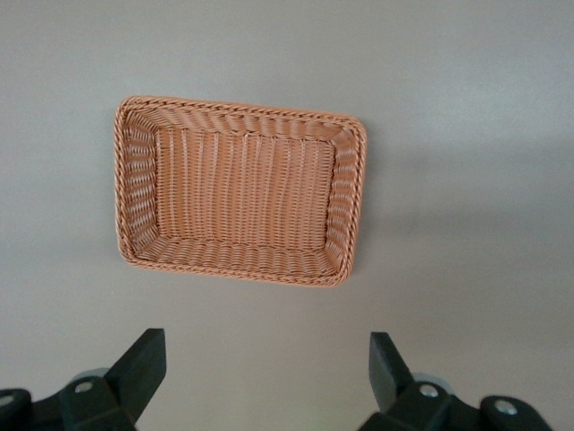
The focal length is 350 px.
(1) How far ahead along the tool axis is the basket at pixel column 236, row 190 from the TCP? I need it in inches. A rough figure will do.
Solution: 15 inches
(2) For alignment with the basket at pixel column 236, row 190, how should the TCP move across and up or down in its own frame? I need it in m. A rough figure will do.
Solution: left: 0.07 meters; up: 0.07 meters
